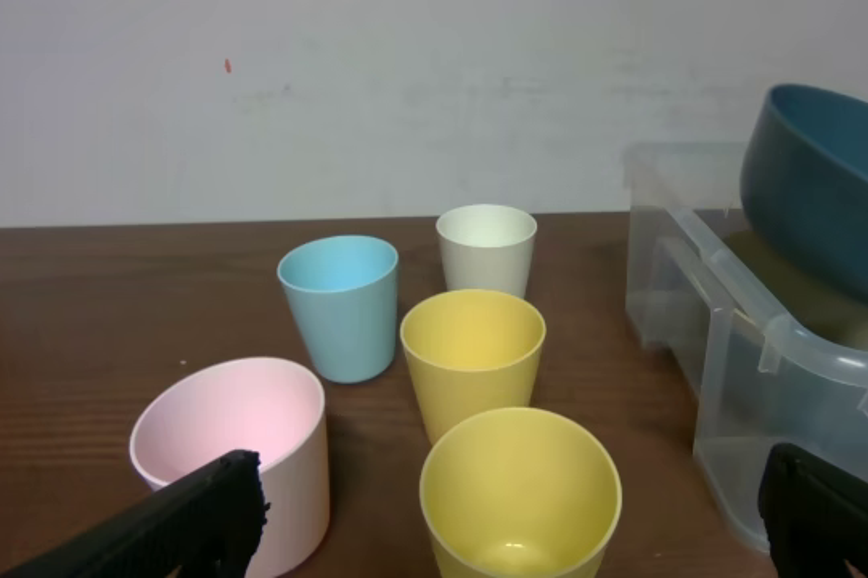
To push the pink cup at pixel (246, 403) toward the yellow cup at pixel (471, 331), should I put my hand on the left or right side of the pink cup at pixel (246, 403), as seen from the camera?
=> left
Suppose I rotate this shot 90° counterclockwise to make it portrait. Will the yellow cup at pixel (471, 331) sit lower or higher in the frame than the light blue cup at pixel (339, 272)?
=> higher
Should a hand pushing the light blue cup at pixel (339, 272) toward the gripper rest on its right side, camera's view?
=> no
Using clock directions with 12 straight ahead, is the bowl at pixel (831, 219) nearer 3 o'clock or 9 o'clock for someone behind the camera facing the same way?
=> 3 o'clock
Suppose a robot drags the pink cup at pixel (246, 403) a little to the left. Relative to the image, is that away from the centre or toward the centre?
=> away from the centre
